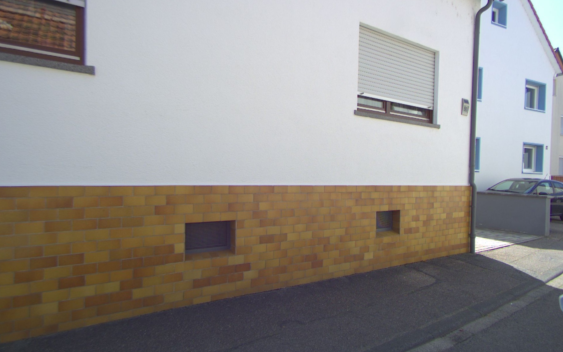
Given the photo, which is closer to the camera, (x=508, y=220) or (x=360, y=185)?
(x=360, y=185)

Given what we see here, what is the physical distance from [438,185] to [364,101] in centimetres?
208

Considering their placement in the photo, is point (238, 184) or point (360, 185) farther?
point (360, 185)

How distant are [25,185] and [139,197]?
2.92 ft

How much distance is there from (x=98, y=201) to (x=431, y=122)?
520cm

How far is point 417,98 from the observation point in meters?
5.35

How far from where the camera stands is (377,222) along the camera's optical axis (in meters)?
4.98

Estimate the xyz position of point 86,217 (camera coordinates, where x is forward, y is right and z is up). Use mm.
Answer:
(2749, -1769, -365)

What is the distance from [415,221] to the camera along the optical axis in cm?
525

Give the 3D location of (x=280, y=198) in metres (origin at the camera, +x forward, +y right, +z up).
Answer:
(3.85, -0.02, -0.28)

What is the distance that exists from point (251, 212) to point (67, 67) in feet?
7.33

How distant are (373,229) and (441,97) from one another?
2719 millimetres

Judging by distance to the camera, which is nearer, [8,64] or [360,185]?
[8,64]

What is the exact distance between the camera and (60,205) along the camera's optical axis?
2.66 meters

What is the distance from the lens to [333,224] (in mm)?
4236

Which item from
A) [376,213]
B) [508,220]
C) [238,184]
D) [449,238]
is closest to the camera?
[238,184]

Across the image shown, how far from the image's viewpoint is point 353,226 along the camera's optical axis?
446cm

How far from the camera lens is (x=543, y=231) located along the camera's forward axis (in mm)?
8284

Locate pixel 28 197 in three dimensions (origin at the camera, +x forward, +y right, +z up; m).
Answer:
(2.57, -2.15, -0.17)

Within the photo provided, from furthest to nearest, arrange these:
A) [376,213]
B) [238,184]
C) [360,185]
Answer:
[376,213]
[360,185]
[238,184]

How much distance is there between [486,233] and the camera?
8.12 metres

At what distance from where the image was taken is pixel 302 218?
4.01 metres

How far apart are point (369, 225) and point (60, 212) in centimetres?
389
